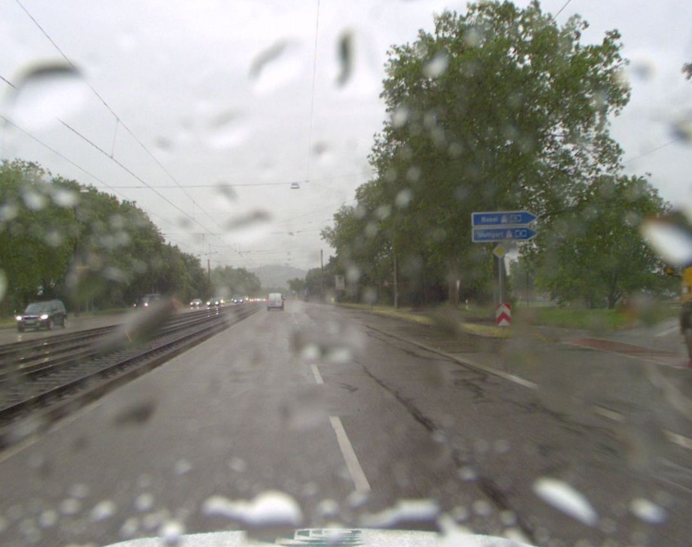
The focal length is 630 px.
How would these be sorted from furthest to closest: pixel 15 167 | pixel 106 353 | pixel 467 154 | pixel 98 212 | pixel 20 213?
pixel 98 212
pixel 15 167
pixel 20 213
pixel 467 154
pixel 106 353

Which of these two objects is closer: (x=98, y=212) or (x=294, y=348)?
(x=294, y=348)

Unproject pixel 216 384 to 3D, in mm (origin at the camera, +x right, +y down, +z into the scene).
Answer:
(-2296, 1921, 10806)

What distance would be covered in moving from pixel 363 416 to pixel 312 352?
892cm

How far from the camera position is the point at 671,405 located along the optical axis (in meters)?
8.81

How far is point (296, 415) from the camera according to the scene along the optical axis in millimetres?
7888

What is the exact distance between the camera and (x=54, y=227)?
51733mm

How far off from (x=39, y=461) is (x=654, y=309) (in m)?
40.7

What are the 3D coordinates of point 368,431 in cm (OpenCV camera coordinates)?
(22, 176, 705)

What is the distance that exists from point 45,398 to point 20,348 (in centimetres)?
1248

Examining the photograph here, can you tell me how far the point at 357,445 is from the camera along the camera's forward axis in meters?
6.40

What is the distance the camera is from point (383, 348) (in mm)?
17828

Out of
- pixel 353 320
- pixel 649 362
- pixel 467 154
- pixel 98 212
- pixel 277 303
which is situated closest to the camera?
pixel 649 362

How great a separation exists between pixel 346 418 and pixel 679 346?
45.0 feet

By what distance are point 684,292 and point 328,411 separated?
11.2 metres

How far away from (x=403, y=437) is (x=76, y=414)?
4.45 metres

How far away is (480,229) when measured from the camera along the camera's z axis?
2508 cm

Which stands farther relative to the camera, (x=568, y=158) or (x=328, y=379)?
(x=568, y=158)

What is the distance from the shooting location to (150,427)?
729 cm

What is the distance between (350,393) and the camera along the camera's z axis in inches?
385

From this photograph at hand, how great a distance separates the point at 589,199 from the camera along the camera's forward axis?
3410cm

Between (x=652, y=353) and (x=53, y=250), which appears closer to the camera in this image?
(x=652, y=353)

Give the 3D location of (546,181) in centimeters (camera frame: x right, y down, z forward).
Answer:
(1069, -487, 3505)
